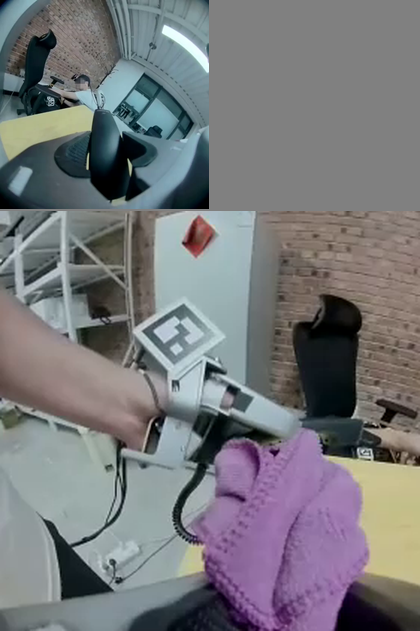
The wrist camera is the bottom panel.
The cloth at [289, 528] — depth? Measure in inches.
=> 3.0 in
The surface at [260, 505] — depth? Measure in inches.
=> 3.1 in
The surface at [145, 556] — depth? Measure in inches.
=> 40.8 in
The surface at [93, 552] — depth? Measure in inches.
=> 42.5 in
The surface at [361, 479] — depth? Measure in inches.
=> 15.6 in
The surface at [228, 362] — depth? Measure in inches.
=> 43.8 in
